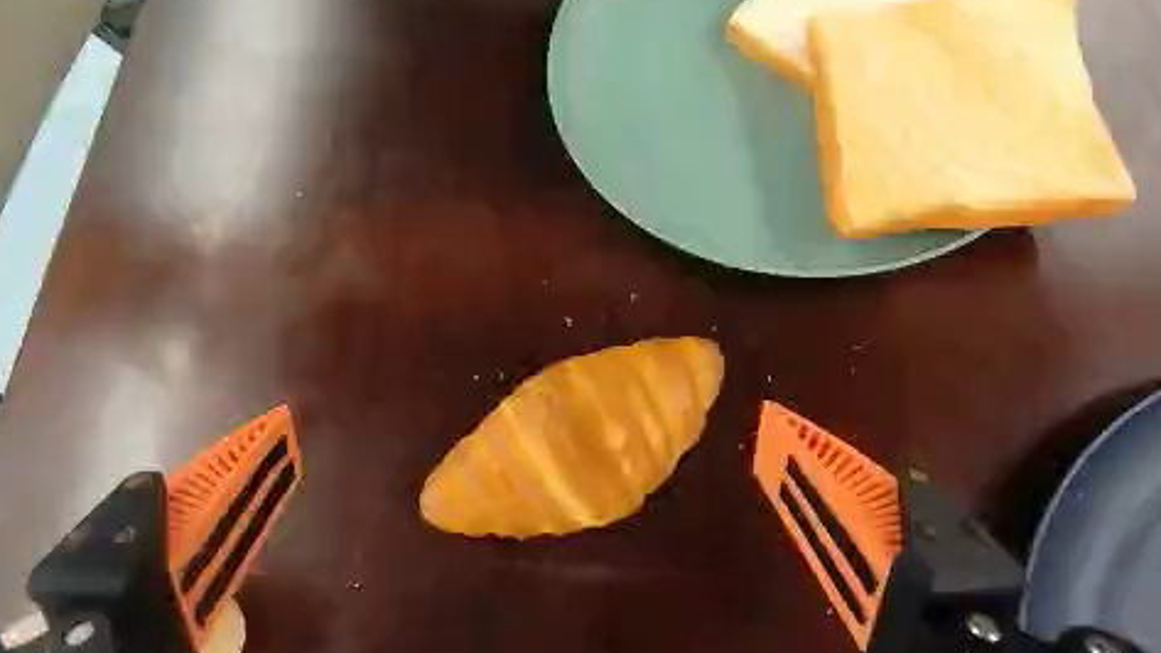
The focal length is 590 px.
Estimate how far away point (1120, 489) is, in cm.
22.0
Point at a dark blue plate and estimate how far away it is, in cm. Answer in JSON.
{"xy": [1159, 546], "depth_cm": 21.5}
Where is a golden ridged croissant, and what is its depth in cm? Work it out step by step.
Location: (597, 425)
Edge pixels: (428, 479), (705, 413)
Size in the image = √((705 − 428)² + (479 − 413)²) = 285 px
Physical size ≈ 12.1 cm
Distance from the camera = focal length × physical size ÷ size in the image = 590 × 12.1 ÷ 285 = 25.0 cm
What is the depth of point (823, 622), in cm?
23.5
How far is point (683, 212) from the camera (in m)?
0.293
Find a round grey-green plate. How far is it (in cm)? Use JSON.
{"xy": [686, 131], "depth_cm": 31.1}
